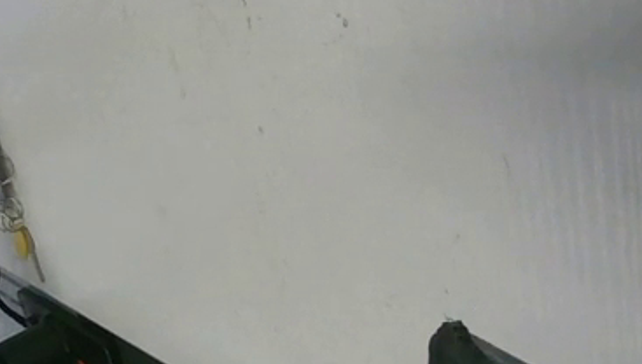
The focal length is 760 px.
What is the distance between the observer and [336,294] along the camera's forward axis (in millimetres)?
318

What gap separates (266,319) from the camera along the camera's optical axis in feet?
1.21

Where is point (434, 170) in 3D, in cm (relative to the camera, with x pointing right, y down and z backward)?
(3.6, -0.3, -25.3)

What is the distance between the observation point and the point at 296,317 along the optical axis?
0.35 m

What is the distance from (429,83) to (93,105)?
24.7cm

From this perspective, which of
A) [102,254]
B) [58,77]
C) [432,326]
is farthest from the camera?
[102,254]

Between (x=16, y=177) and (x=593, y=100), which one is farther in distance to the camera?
(x=16, y=177)

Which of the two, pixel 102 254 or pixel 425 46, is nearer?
pixel 425 46

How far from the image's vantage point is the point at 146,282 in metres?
0.46

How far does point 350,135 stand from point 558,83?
0.08m

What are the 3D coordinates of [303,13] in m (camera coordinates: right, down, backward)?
(-0.007, -0.058, -0.271)

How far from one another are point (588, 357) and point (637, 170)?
0.06 m

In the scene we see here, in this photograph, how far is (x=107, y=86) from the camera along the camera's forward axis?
0.40m

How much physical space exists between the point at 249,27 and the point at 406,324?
12.9 centimetres

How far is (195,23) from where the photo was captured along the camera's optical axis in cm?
32.3

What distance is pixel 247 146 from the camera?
1.069 ft

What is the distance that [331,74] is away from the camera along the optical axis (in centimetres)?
27.2

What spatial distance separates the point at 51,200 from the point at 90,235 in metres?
0.05

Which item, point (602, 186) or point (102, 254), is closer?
point (602, 186)

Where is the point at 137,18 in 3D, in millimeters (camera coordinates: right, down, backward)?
(-87, -77, -355)

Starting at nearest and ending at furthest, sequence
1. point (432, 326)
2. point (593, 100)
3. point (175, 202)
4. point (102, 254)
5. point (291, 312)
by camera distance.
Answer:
point (593, 100) → point (432, 326) → point (291, 312) → point (175, 202) → point (102, 254)

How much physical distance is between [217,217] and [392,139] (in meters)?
0.13

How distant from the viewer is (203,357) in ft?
1.44
